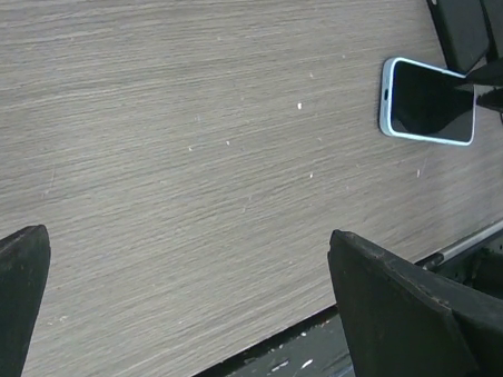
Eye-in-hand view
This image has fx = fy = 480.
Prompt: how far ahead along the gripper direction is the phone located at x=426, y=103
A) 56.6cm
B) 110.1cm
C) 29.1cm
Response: C) 29.1cm

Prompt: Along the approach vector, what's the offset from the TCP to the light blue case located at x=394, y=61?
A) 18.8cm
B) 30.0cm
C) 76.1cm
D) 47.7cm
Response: B) 30.0cm

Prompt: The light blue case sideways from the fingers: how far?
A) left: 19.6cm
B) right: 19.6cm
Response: B) right: 19.6cm

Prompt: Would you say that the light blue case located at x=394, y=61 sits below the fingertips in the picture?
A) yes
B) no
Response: B) no

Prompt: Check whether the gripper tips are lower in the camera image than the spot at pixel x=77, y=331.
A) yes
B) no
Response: B) no

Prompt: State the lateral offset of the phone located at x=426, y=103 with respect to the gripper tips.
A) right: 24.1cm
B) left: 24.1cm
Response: A) right: 24.1cm

